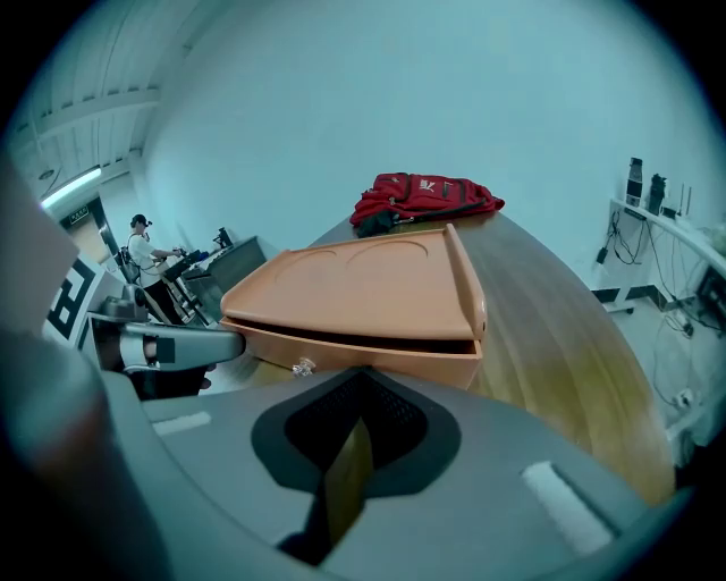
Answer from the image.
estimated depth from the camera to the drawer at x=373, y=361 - 104 mm
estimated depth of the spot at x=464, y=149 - 559 mm
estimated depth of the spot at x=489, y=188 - 616 mm
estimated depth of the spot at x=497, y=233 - 308 mm
